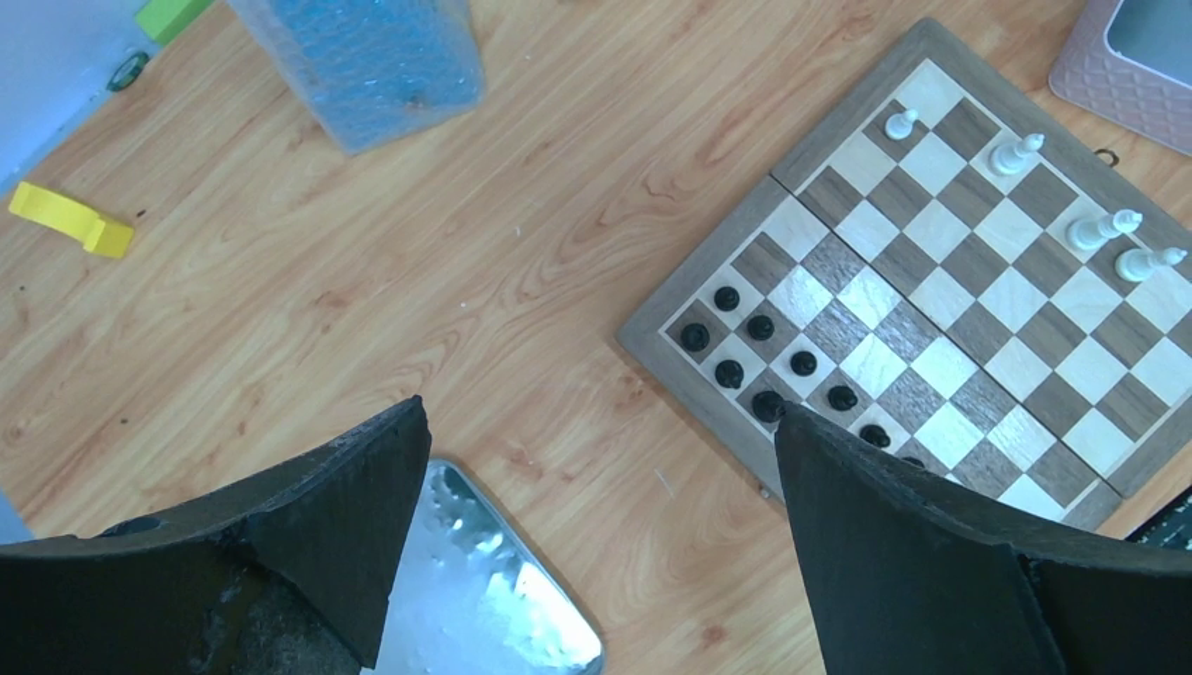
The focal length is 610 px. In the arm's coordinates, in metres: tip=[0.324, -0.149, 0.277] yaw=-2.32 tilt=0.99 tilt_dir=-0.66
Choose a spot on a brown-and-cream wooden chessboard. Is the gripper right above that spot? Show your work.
Brown-and-cream wooden chessboard: pixel (1007, 357)
Going straight down, the gripper lands at: (651, 406)
Error right in the picture ≈ 0.217 m
Error up in the picture ≈ 0.032 m
Picture right, in the arm's axes = (cos(yaw), sin(yaw)) = (cos(-2.32), sin(-2.32)) = (-0.681, -0.732)
Picture up, in the arm's axes = (-sin(yaw), cos(yaw)) = (0.732, -0.681)
Move = error right * picture right + error up * picture up = 0.217 * (-0.681, -0.732) + 0.032 * (0.732, -0.681) = (-0.124, -0.181) m
Target = tip + move = (0.324, -0.149) + (-0.124, -0.181) = (0.200, -0.330) m
Distance to move = sqrt((-0.124)^2 + (-0.181)^2) = 0.219 m
Lined up (within 0.02 m)? 0.219 >= 0.02, so no
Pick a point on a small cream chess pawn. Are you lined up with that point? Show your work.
Small cream chess pawn: pixel (1011, 155)
Going straight down, the gripper lands at: (651, 406)
Error right in the picture ≈ 0.216 m
Error up in the picture ≈ 0.153 m
Picture right, in the arm's axes = (cos(yaw), sin(yaw)) = (cos(-2.32), sin(-2.32)) = (-0.681, -0.732)
Picture up, in the arm's axes = (-sin(yaw), cos(yaw)) = (0.732, -0.681)
Move = error right * picture right + error up * picture up = 0.216 * (-0.681, -0.732) + 0.153 * (0.732, -0.681) = (-0.035, -0.262) m
Target = tip + move = (0.324, -0.149) + (-0.035, -0.262) = (0.289, -0.411) m
Distance to move = sqrt((-0.035)^2 + (-0.262)^2) = 0.264 m
Lined up (within 0.02 m)? 0.264 >= 0.02, so no
